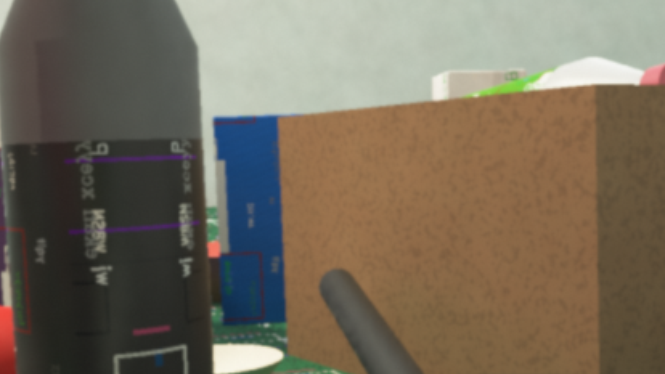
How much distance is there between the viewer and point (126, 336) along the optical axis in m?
0.35

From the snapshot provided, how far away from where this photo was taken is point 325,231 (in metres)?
0.65

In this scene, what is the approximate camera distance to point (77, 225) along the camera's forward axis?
0.35 m

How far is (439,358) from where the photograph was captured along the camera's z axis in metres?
0.55

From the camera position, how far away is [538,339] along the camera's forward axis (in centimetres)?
48.3

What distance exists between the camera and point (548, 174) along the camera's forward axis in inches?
18.63
